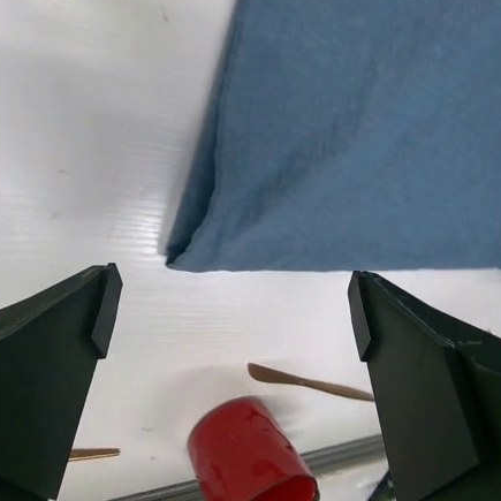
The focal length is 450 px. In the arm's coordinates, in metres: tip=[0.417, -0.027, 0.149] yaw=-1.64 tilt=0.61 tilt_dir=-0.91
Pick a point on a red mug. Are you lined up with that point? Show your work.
Red mug: at (243, 457)
Going straight down, the gripper lands at: (132, 159)
Error right in the picture ≈ 0.049 m
Error up in the picture ≈ -0.241 m
Picture right, in the arm's axes = (cos(yaw), sin(yaw)) = (cos(-1.64), sin(-1.64)) = (-0.069, -0.998)
Picture up, in the arm's axes = (-sin(yaw), cos(yaw)) = (0.998, -0.069)
Move = error right * picture right + error up * picture up = 0.049 * (-0.069, -0.998) + (-0.241) * (0.998, -0.069) = (-0.244, -0.032) m
Goal = tip + move = (0.417, -0.027) + (-0.244, -0.032) = (0.173, -0.059) m
Length of the move = sqrt((-0.244)^2 + (-0.032)^2) = 0.246 m
Lined up (within 0.02 m)? 0.246 >= 0.02, so no
